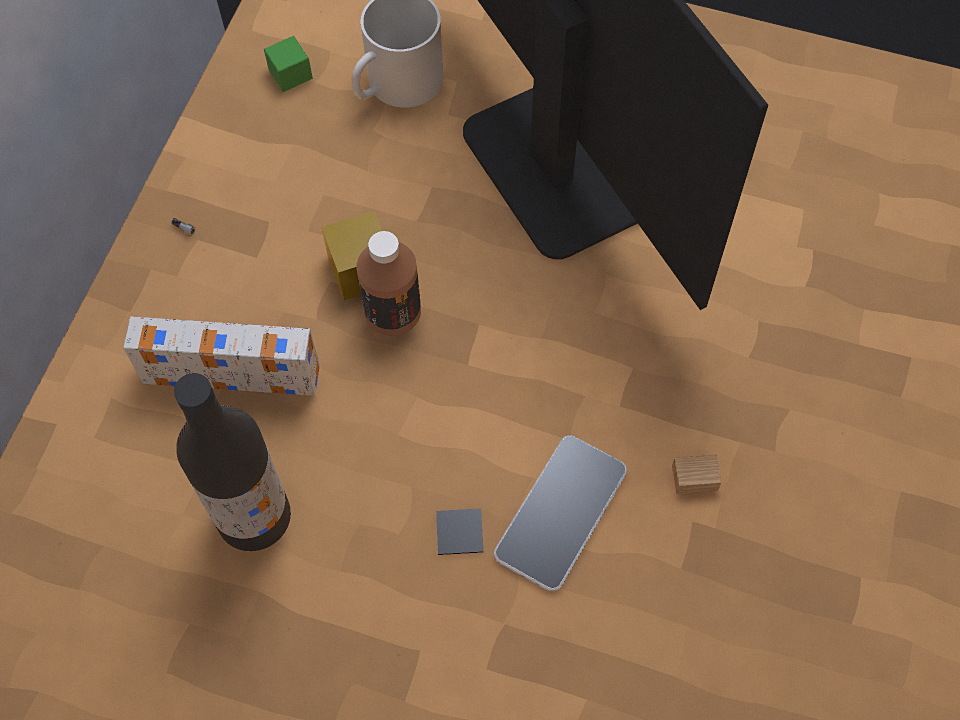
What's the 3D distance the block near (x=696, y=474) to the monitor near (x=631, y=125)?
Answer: Looks like 35 centimetres.
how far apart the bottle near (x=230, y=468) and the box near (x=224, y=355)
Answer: 21 centimetres
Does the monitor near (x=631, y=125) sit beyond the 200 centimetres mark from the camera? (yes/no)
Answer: No
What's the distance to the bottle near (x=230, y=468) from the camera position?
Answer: Depth: 113 centimetres.
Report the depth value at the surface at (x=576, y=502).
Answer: Approximately 132 centimetres.
